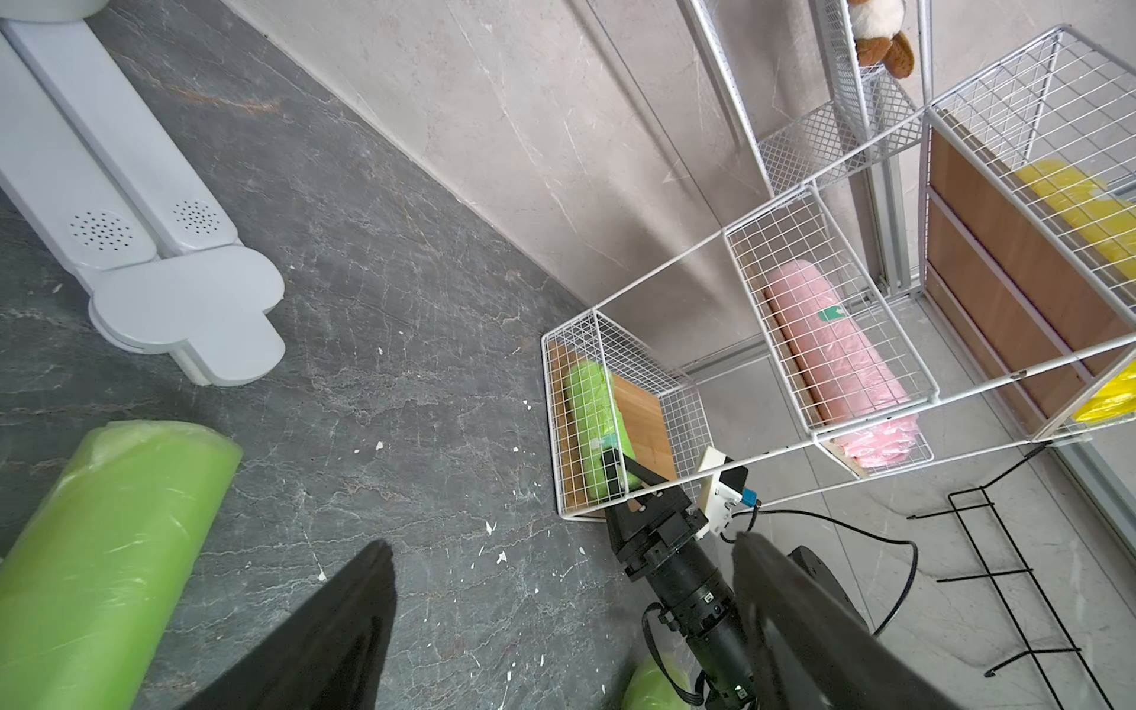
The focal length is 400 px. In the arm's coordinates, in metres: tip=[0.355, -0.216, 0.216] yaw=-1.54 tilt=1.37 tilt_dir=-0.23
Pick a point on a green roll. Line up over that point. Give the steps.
Green roll: pixel (96, 568)
Where the gripper would land: (234, 656)
Offset right in the picture ≈ -0.066 m
Offset up in the picture ≈ 0.014 m
Picture right, in the arm's axes = (cos(yaw), sin(yaw)) = (cos(-1.54), sin(-1.54)) = (0.031, -1.000)
Picture up, in the arm's axes = (-sin(yaw), cos(yaw)) = (1.000, 0.031)
Move = offset right × picture right + offset up × picture up = -0.066 × (0.031, -1.000) + 0.014 × (1.000, 0.031) = (0.012, 0.066) m
Target = tip + move = (0.355, -0.216) + (0.012, 0.066) = (0.367, -0.150) m
Length of the move = √(0.012² + 0.066²) = 0.067 m
Lined up to begin with (within 0.02 m)? 0.067 ≥ 0.02, so no
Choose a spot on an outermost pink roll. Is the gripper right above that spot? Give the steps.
Outermost pink roll: pixel (846, 373)
Where the gripper would land: (234, 656)
Offset right in the picture ≈ 0.223 m
Offset up in the picture ≈ 0.154 m
Picture right, in the arm's axes = (cos(yaw), sin(yaw)) = (cos(-1.54), sin(-1.54)) = (0.031, -1.000)
Picture up, in the arm's axes = (-sin(yaw), cos(yaw)) = (1.000, 0.031)
Move = offset right × picture right + offset up × picture up = 0.223 × (0.031, -1.000) + 0.154 × (1.000, 0.031) = (0.161, -0.218) m
Target = tip + move = (0.355, -0.216) + (0.161, -0.218) = (0.516, -0.434) m
Length of the move = √(0.161² + (-0.218)²) = 0.271 m
Lined up (within 0.02 m)? 0.271 ≥ 0.02, so no
